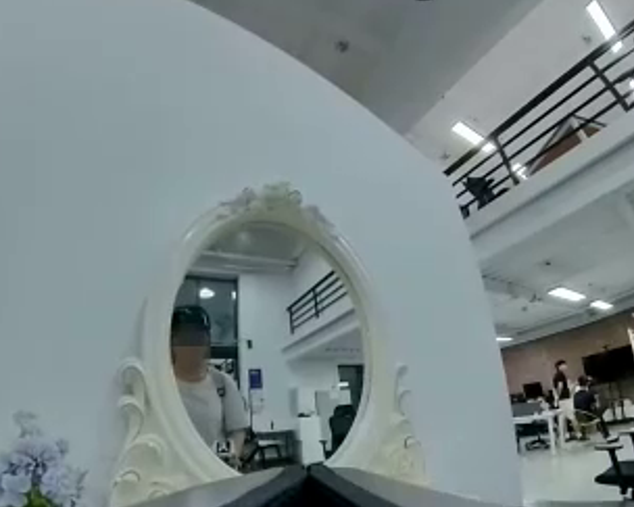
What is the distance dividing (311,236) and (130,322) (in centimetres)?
44.8

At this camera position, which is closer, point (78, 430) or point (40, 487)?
point (40, 487)

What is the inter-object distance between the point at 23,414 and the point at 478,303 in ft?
4.244

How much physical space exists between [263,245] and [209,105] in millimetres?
436

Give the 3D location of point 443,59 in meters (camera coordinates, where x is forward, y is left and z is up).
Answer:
(3.226, -1.384, 2.181)

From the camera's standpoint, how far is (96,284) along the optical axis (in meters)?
0.495

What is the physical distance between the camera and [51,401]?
373 millimetres

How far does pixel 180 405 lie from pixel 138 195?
434 millimetres

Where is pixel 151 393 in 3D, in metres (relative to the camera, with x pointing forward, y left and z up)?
(0.439, 0.271, -0.221)

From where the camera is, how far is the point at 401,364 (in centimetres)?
70.9

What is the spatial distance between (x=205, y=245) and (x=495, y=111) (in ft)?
13.821

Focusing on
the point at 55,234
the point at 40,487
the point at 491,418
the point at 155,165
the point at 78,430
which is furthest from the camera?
the point at 491,418

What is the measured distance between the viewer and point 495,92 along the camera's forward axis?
3.359 metres

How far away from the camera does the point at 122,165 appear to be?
2.028 feet

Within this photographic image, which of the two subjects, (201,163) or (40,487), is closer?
(40,487)

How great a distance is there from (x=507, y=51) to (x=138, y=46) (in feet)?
11.731

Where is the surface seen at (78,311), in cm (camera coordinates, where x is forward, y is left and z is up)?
(45.9, 41.5, -8.8)

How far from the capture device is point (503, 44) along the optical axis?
282.3 cm

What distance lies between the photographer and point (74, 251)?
1.636ft

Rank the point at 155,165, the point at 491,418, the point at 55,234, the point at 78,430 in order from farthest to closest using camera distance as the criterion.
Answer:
the point at 491,418, the point at 155,165, the point at 55,234, the point at 78,430

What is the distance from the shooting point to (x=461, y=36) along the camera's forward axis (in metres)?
2.929

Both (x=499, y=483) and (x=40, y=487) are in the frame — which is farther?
(x=499, y=483)

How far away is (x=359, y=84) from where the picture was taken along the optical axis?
3.609m
